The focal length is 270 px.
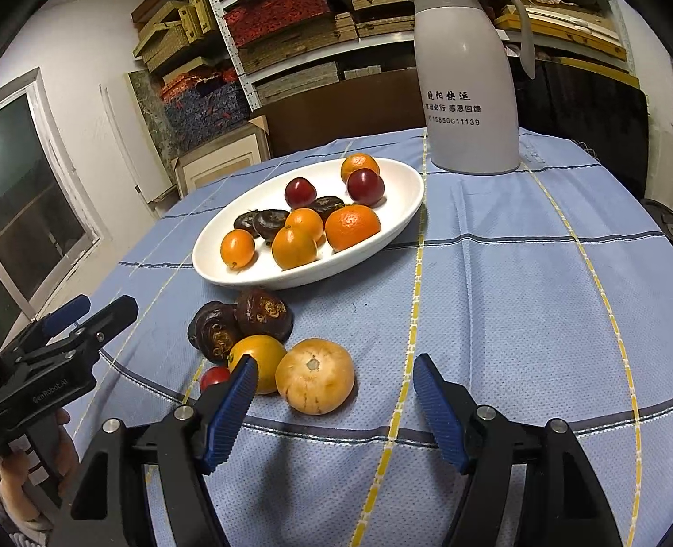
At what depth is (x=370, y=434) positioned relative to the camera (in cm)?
12.3

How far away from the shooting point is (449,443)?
0.068m

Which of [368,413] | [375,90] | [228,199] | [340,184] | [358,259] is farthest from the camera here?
[375,90]

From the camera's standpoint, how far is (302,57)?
0.887 m

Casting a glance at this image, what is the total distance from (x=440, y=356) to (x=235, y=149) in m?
1.317

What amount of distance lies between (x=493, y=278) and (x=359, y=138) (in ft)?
1.614

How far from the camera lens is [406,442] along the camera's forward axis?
11.3cm

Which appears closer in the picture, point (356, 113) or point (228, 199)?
point (228, 199)

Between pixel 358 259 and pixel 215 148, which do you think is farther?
pixel 215 148

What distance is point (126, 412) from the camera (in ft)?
0.552

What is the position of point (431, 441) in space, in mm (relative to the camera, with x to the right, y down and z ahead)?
(47, 82, 110)

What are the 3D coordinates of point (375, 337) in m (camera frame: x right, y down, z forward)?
(0.025, 0.041, 0.172)

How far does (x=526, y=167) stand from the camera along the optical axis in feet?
0.974

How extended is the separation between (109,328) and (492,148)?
414 mm

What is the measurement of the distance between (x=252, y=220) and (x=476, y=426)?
0.262m

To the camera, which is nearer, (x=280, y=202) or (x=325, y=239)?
(x=325, y=239)

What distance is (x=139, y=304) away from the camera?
0.303 metres

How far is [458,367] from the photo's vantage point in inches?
5.37

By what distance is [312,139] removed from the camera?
1.098 m

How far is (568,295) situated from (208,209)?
22.26 inches

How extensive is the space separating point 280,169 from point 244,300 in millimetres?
433

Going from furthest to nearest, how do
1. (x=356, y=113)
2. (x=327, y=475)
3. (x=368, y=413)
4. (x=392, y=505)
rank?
(x=356, y=113)
(x=368, y=413)
(x=327, y=475)
(x=392, y=505)

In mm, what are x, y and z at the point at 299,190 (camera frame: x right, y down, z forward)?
(-43, -96, 306)
